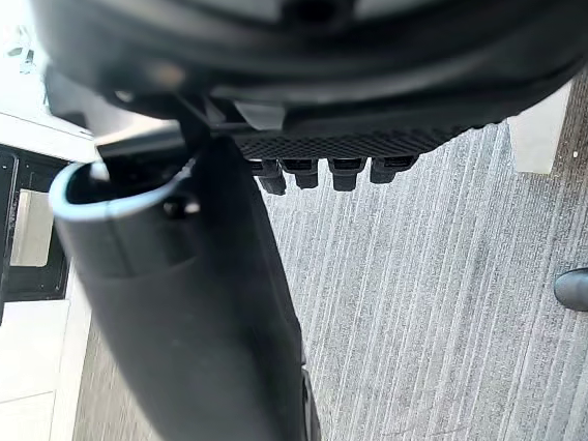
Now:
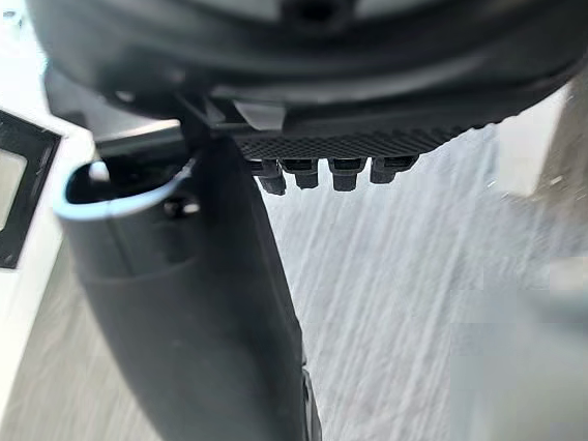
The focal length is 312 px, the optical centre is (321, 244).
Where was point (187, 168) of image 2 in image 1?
on the gripper
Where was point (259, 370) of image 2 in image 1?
on the gripper
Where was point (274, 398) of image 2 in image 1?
on the gripper
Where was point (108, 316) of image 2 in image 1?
on the gripper
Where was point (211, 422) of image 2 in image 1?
on the gripper
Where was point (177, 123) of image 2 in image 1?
on the gripper
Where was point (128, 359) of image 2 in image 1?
on the gripper
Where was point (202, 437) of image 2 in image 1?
on the gripper
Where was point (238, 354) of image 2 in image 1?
on the gripper
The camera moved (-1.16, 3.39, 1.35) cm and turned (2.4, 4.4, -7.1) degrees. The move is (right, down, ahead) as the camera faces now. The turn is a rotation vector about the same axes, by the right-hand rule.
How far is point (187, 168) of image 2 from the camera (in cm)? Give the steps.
Same point in image 1: it moves with the camera, so can't triangulate
Estimated depth: about 4.9 cm
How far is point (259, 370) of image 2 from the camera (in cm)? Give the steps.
Same point in image 1: it moves with the camera, so can't triangulate
Estimated depth: about 6.0 cm
